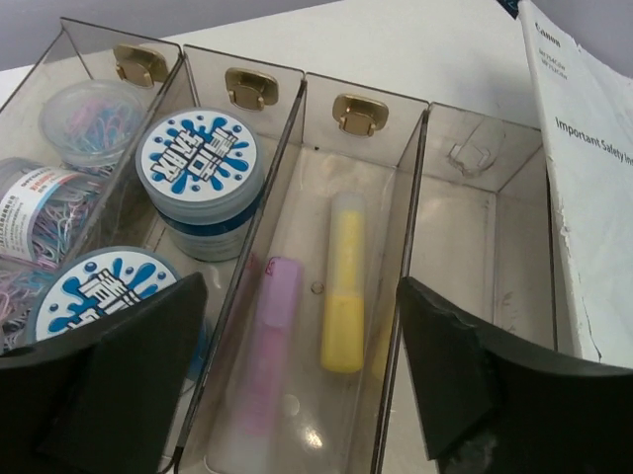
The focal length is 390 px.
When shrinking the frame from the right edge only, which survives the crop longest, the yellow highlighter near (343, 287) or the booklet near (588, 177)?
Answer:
The yellow highlighter
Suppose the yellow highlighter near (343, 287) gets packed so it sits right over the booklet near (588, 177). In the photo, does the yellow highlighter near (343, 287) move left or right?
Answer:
Right
